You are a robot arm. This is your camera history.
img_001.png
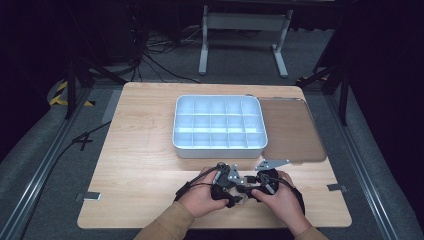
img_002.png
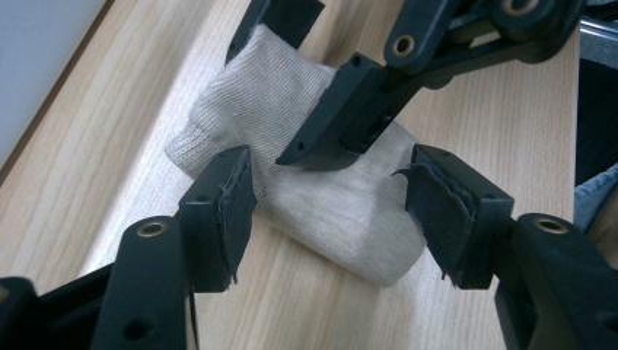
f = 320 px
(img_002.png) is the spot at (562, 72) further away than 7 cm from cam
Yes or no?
Yes
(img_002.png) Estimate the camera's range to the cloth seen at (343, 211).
Around 9.8 cm
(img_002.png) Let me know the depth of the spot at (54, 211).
Around 11.9 cm
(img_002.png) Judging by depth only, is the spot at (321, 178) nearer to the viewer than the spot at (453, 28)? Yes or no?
No
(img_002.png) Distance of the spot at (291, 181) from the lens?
Around 9.8 cm
